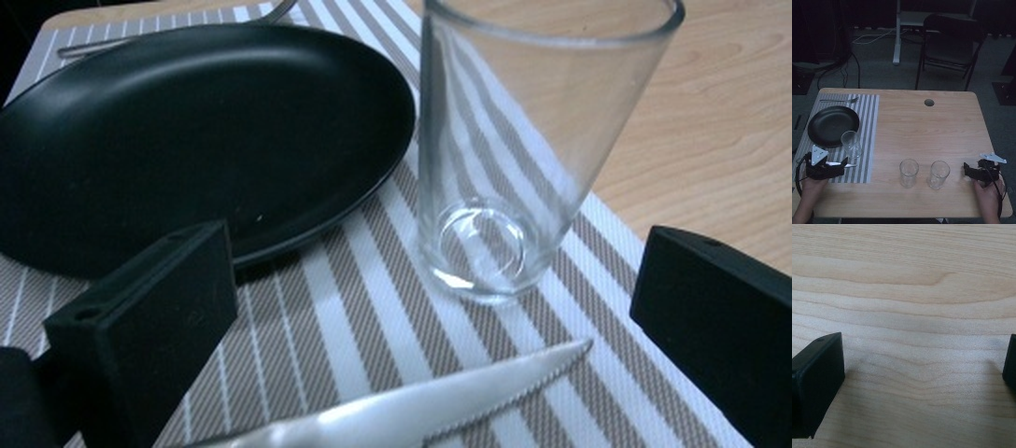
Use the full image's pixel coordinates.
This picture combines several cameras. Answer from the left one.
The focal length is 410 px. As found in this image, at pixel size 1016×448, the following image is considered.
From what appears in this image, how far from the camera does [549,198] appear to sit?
122 millimetres

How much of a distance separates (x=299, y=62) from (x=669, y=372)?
262 millimetres

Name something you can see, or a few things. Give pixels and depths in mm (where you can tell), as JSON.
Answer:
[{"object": "plate", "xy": [190, 131], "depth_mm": 234}, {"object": "serrated knife", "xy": [420, 413], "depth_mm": 135}, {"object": "glass", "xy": [524, 169]}]

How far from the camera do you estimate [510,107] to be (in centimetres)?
10.1

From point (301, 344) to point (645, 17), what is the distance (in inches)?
6.07

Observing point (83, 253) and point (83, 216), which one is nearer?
point (83, 253)

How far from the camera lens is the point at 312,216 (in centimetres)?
17.7

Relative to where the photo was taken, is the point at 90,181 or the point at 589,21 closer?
the point at 589,21

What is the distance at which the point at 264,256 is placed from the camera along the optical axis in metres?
0.15

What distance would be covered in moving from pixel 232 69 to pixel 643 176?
10.21 inches

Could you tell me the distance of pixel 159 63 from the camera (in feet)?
0.85

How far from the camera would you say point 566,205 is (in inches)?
5.01

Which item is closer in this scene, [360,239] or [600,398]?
[600,398]

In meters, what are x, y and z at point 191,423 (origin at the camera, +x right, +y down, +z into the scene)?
(-0.069, 0.067, 0.136)

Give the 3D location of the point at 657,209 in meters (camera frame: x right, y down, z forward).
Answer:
(0.132, -0.007, 0.203)

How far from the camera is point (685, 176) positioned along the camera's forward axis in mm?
220

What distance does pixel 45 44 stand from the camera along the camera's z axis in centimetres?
32.1

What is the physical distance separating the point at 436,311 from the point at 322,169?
0.10m
